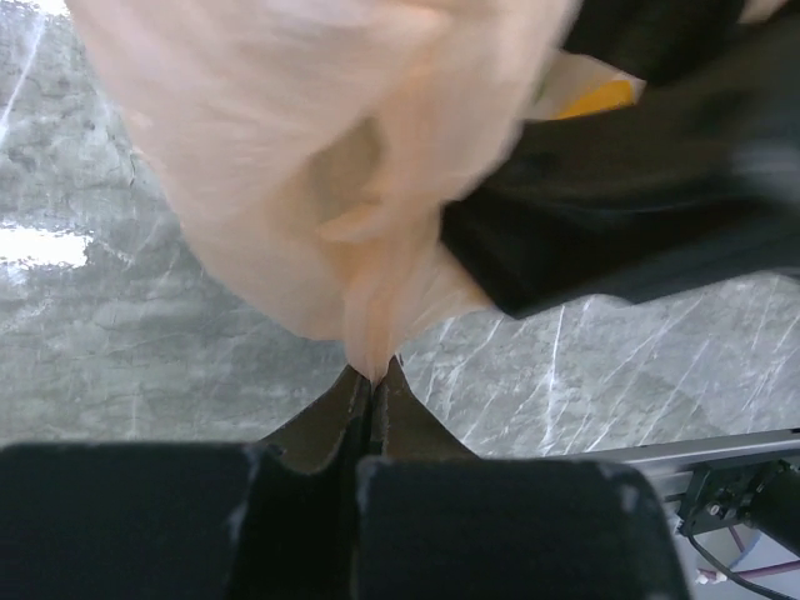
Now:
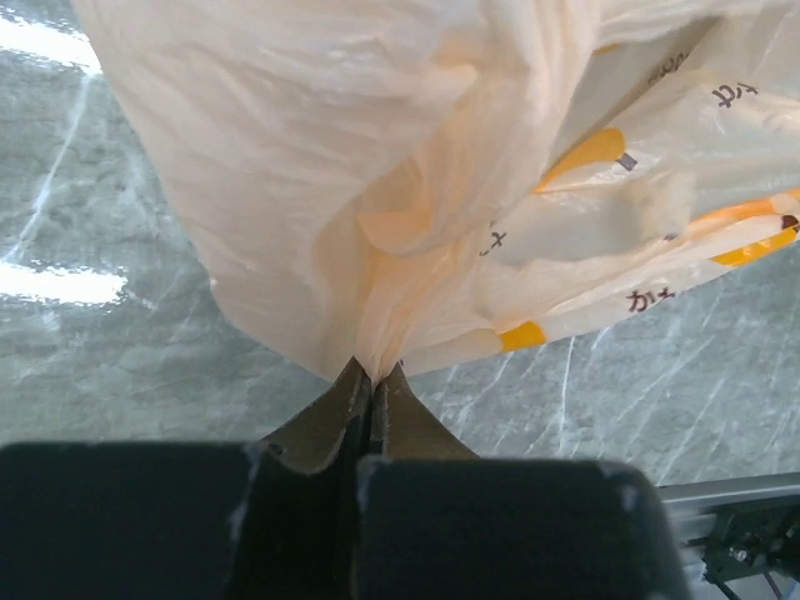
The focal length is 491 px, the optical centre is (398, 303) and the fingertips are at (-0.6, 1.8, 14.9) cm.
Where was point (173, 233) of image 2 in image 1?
[148, 179]
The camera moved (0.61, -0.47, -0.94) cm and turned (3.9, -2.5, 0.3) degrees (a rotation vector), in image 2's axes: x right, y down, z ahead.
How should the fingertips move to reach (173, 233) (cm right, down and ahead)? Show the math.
In image 1: (148, 179)
Lens distortion: small
Without the rotation = (148, 179) rotated by (-3.9, 2.5, -0.3) degrees = (177, 217)
Disparity in y = 217 - 233 = -16 px
Pixels from centre = 217 - 303 = -86 px
Depth = (focal length * move down - pixels from centre * move ahead) / disparity = (491 * (-0.47) - (-86) * (-0.94)) / (-16) = (-230.77 - 80.84) / (-16) = -311.61 / (-16) = 19.5 cm
Right of the camera = (x - centre x) * depth / focal length = (173 - 398) * 19.5 / 491 = -8.9 cm
Down from the camera = (y - centre y) * depth / focal length = (233 - 303) * 19.5 / 491 = -2.8 cm
Offset = (right, down, depth) - fingertips = (-8.9, -2.8, 19.5) - (-0.6, 1.8, 14.9) = (-8.3, -4.6, 4.6) cm
Between the fingers? no
